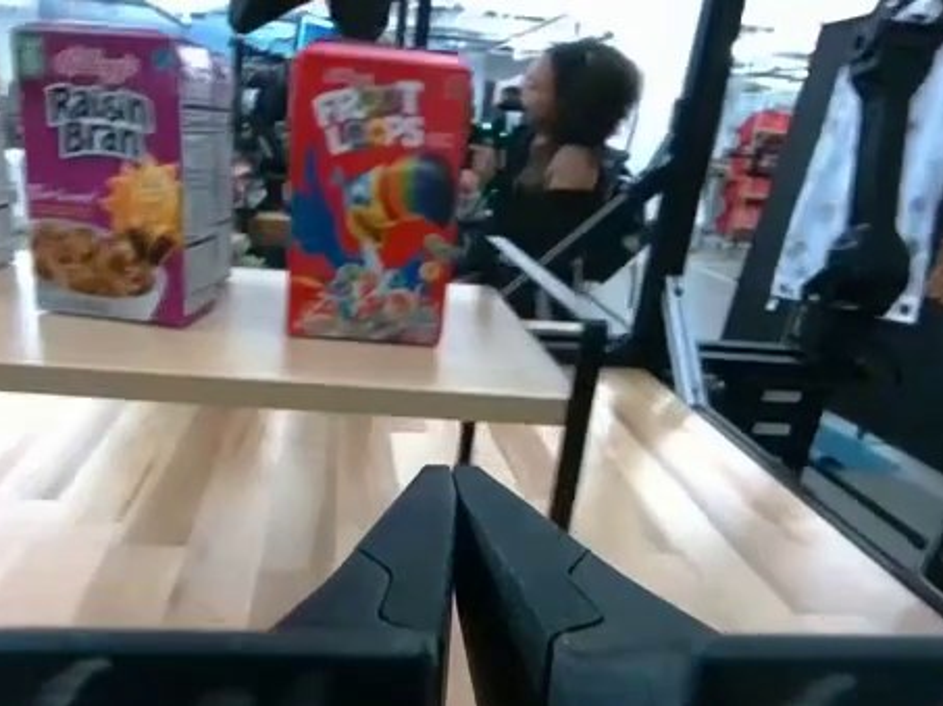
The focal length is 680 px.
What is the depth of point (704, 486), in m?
0.54
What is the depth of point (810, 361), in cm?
82.2
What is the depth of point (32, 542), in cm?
39.6
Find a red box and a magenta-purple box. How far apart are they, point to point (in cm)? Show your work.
Red box: at (379, 96), depth: about 28.0 cm
Magenta-purple box: at (125, 113), depth: about 26.9 cm
Difference across the image: about 10.2 cm
Depth difference = 28.0 - 26.9 = 1.1 cm
Distance = sqrt(difference across the image^2 + depth difference^2) = sqrt(10.2^2 + 1.1^2) = 10.3 cm
